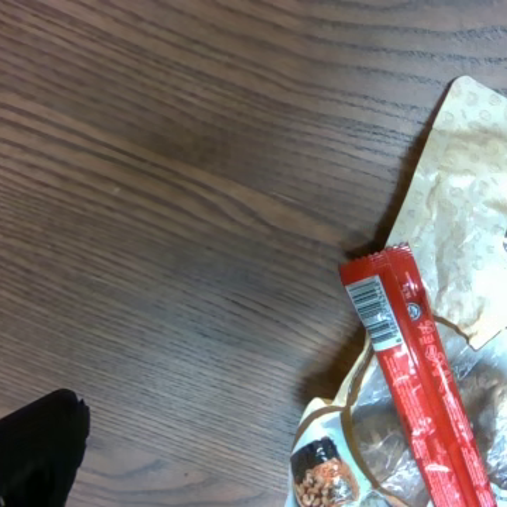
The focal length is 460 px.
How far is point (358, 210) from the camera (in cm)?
21.3
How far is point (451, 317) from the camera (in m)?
0.204
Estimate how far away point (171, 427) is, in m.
0.248
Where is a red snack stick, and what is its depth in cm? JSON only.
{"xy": [382, 280], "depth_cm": 20.1}
